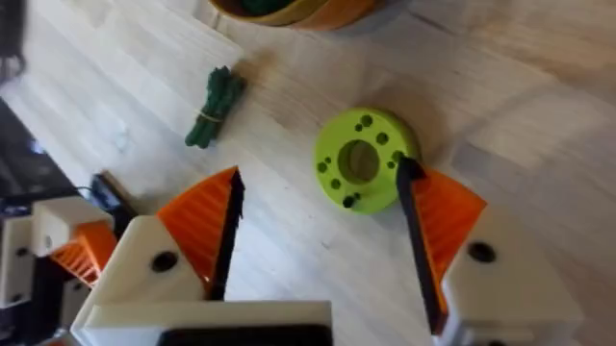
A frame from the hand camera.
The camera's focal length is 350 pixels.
1. What's the range from the camera to point [36, 110]?
(1) 26.1 inches (2) 15.4 inches
1
2. From this vantage point, how far off is point [243, 45]?
(1) 28.4 inches (2) 14.9 inches
2
3. What's the as-the-crow-flies distance from point [470, 111] to point [36, 110]?
(1) 54.6 inches (2) 16.2 inches (3) 29.8 inches
3
